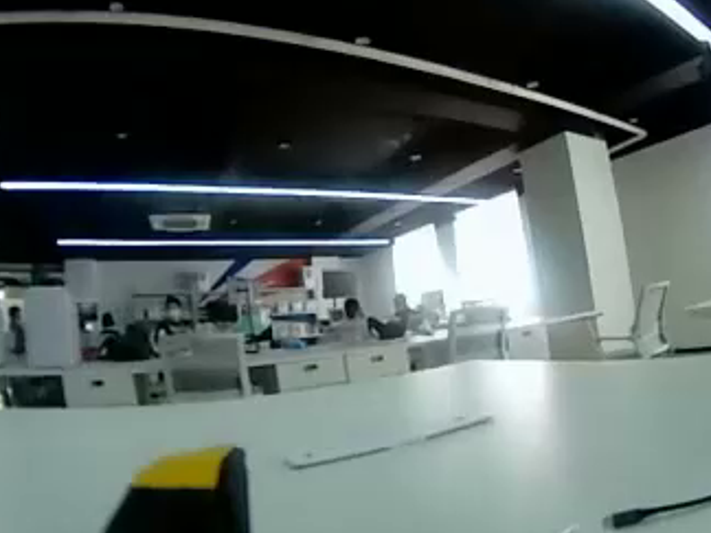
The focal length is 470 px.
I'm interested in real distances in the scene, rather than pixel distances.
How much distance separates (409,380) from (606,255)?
3791 millimetres

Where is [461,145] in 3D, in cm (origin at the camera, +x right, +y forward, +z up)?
(118.3, 505.6, 137.8)

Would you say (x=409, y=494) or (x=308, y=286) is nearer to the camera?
(x=409, y=494)

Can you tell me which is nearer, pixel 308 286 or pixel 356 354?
pixel 356 354

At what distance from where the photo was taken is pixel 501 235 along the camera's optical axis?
6.163 metres

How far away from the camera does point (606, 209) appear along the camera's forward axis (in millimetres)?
4228

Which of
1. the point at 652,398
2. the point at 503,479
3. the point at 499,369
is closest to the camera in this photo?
the point at 503,479

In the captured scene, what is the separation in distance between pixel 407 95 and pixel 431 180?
2368mm

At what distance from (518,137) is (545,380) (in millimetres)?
4610

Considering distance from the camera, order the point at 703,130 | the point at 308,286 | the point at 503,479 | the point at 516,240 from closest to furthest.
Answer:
the point at 503,479, the point at 703,130, the point at 516,240, the point at 308,286

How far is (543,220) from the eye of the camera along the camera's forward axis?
14.953 ft

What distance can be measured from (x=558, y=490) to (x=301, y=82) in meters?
3.712

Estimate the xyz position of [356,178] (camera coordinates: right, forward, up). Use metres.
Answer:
(-0.004, 5.789, 1.092)

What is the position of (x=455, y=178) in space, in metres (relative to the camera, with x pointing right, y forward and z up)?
(1.330, 6.079, 1.187)

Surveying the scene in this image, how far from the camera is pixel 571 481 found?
1.096 ft

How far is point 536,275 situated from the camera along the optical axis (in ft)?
15.340

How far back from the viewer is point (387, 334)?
3597mm

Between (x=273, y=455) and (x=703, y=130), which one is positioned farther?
(x=703, y=130)

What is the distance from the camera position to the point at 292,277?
7293 millimetres

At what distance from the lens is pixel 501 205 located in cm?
619.8

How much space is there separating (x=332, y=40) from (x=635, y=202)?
4199 millimetres

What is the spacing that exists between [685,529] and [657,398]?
377 mm

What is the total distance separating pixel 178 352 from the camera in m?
2.169
